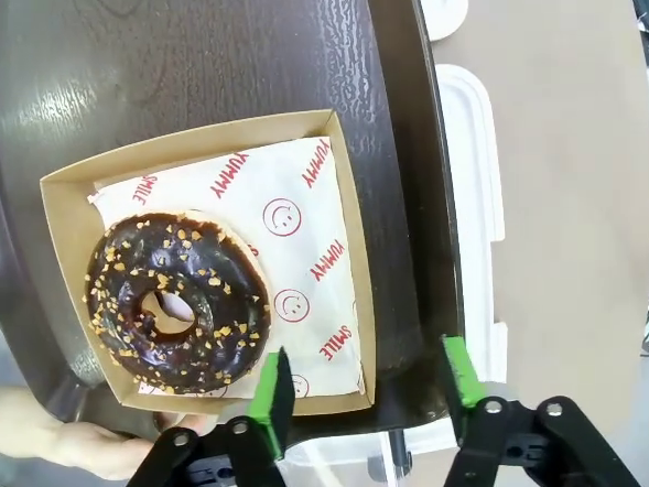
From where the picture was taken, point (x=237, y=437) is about 3.7 inches away.
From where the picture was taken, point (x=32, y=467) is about 72.7 inches away.
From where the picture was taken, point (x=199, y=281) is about 6.2 inches away.
